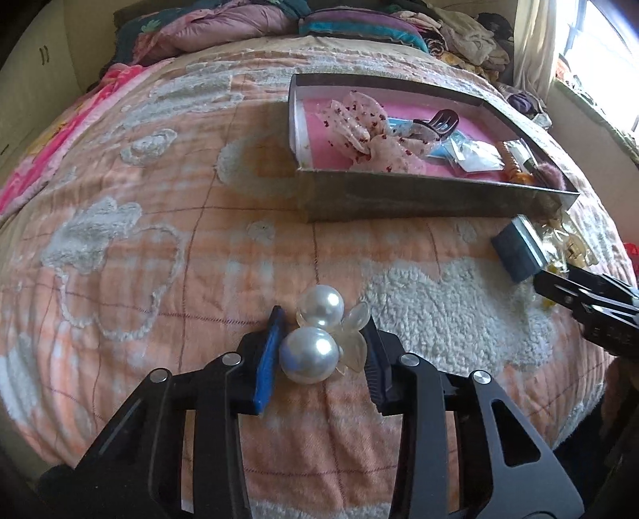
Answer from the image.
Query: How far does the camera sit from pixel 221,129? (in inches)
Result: Depth: 8.9 inches.
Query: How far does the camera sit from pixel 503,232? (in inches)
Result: Depth: 5.7 inches.
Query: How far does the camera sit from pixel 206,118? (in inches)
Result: Depth: 9.6 inches.
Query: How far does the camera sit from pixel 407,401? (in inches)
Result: Depth: 2.5 inches.
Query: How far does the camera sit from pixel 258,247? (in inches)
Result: Depth: 5.6 inches.
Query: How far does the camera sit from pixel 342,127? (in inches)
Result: Depth: 6.1 inches.
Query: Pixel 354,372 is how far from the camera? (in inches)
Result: 4.3 inches.
